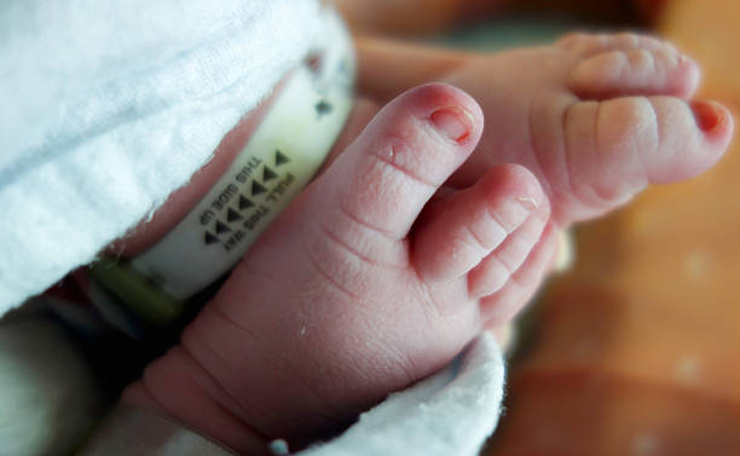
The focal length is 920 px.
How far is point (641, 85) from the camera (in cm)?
13.1
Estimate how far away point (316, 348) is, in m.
0.124
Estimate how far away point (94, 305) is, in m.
0.142
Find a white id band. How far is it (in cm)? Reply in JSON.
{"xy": [243, 189], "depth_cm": 12.9}
